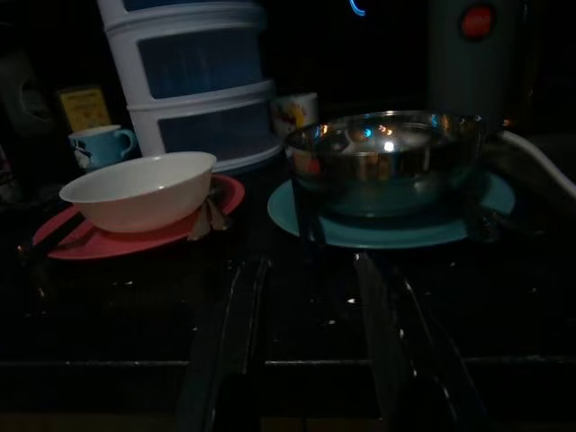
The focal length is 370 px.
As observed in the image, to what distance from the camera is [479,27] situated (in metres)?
0.48

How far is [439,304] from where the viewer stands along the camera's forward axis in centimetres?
21.6

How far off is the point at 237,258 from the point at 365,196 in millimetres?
114

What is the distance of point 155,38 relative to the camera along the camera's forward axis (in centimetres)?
47.1

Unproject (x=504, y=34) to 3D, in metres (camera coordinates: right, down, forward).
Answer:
(0.286, -0.241, 0.490)

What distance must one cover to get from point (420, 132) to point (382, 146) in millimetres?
39

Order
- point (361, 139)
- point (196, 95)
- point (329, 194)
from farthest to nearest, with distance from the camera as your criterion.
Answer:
point (196, 95), point (361, 139), point (329, 194)

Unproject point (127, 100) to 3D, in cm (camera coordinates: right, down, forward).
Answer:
(-23.6, -16.3, 52.2)

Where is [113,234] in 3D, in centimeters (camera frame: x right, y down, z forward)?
(-17.4, 2.0, 35.5)

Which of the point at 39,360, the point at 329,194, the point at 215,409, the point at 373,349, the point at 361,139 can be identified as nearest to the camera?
the point at 215,409

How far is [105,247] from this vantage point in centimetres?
33.1

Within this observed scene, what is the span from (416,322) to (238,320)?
0.04 metres

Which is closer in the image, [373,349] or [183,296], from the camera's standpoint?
[373,349]

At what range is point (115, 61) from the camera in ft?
1.64

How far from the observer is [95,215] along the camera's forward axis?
0.32m

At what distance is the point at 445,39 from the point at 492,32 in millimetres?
58

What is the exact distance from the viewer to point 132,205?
1.042 ft

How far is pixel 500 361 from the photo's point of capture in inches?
6.80

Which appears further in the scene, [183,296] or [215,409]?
[183,296]

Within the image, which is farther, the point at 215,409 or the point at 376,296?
the point at 376,296

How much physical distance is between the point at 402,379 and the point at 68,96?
729 mm

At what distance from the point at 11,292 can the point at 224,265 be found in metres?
0.17

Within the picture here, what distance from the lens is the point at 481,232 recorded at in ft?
0.86
